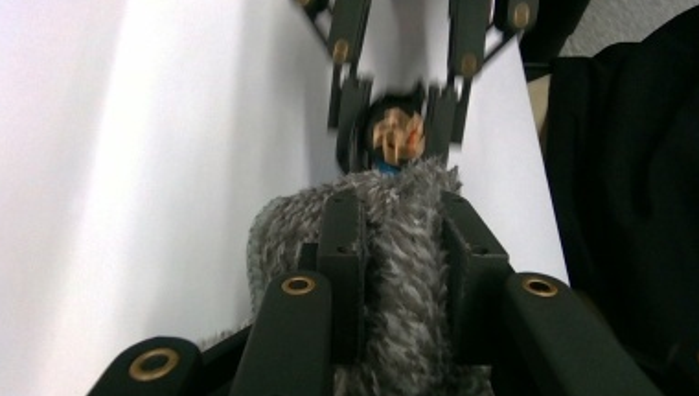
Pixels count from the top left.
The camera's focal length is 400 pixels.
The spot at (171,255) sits 179 mm from the camera.
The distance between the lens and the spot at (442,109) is 140 mm.
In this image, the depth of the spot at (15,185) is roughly 186 mm.
